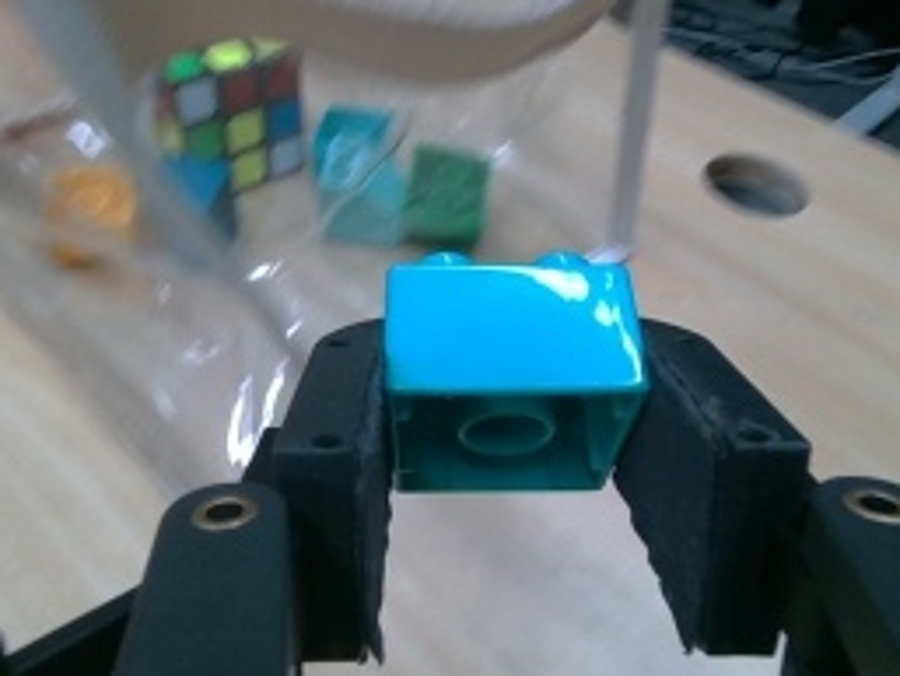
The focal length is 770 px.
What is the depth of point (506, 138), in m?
0.373
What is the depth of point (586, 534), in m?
0.232
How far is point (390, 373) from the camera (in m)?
0.085
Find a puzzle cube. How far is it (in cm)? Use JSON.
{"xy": [232, 113], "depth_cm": 29.9}
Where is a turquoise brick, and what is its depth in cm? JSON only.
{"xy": [509, 366], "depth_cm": 8.3}
